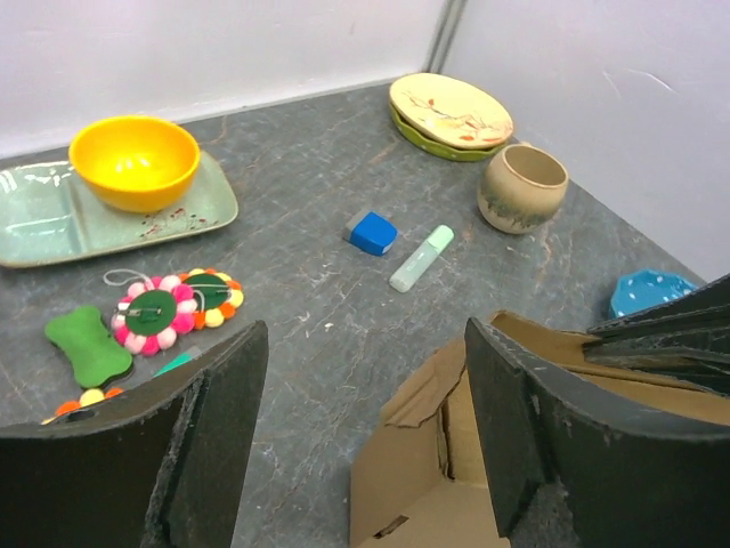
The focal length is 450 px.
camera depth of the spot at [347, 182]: 575 millimetres
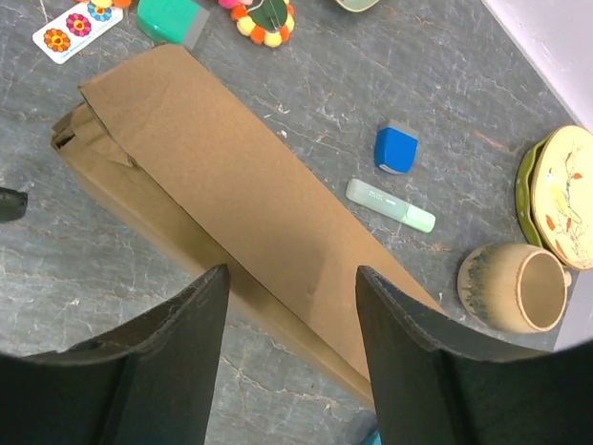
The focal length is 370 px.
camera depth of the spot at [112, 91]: 118 millimetres
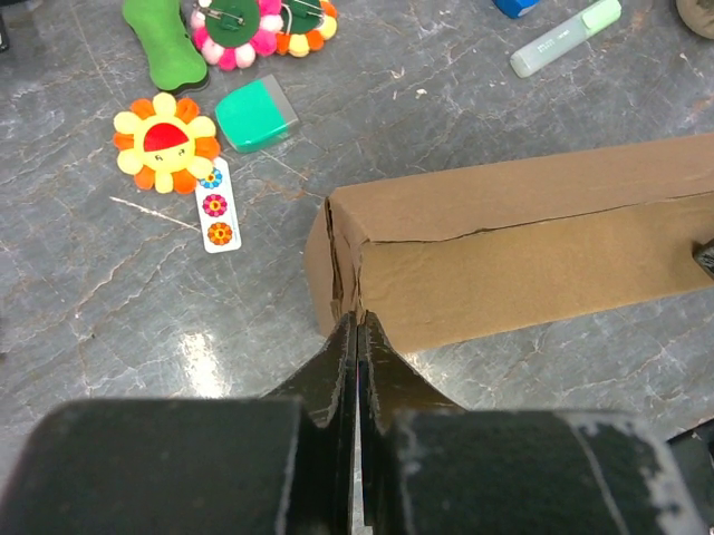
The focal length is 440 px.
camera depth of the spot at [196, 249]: 321 millimetres
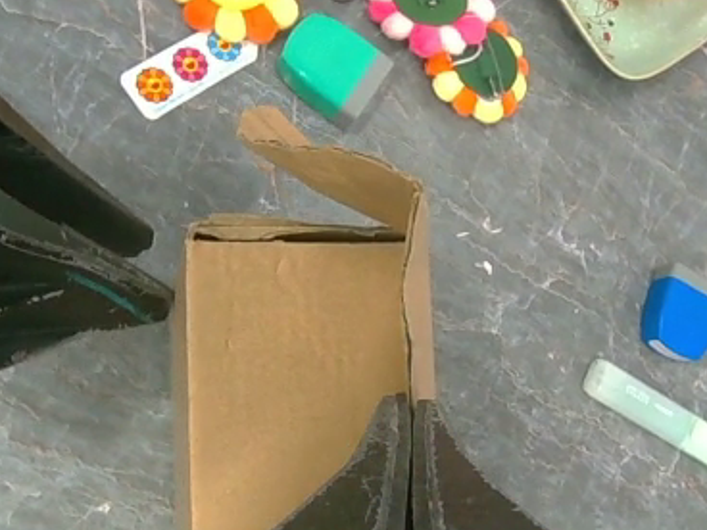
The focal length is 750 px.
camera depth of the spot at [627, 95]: 480 millimetres
